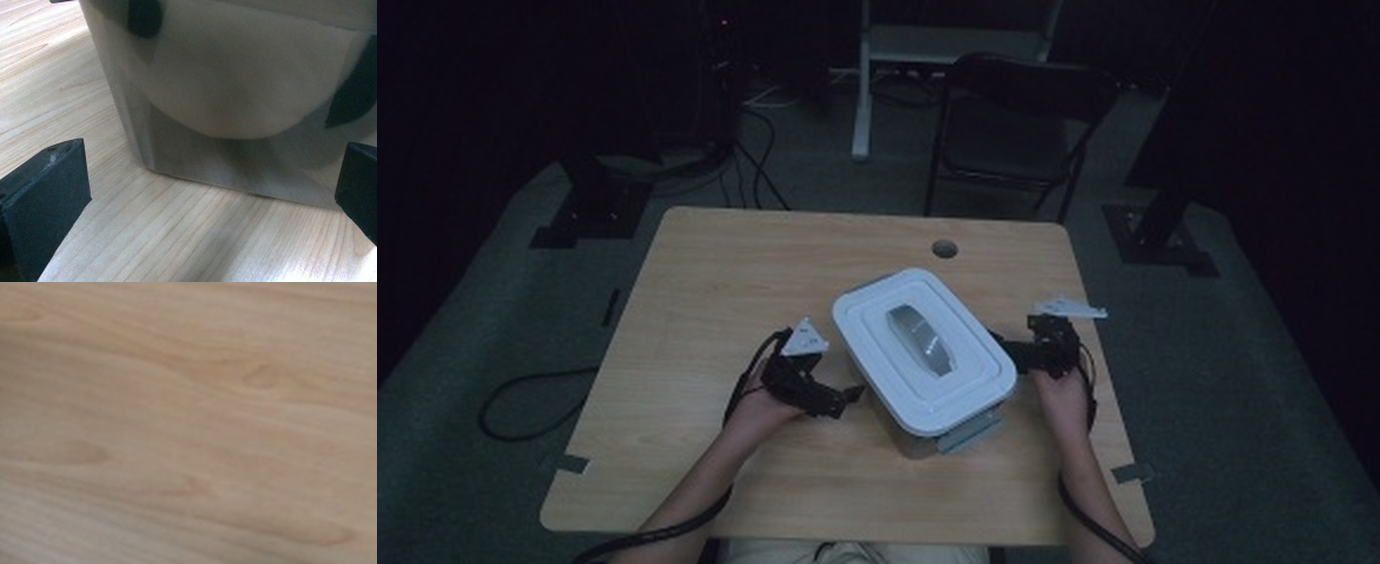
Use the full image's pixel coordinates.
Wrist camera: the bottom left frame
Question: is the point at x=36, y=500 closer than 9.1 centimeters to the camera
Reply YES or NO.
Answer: NO

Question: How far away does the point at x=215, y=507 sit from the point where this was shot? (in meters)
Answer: The camera is 0.175 meters from the point at x=215, y=507.

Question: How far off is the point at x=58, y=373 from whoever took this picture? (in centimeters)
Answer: Close to 22.1 centimeters.

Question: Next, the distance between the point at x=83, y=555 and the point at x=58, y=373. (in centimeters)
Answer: approx 8.7 centimeters

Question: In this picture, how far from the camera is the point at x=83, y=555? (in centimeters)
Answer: Maybe 16.2 centimeters.

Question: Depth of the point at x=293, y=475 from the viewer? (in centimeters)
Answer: Its depth is about 18.4 centimeters.

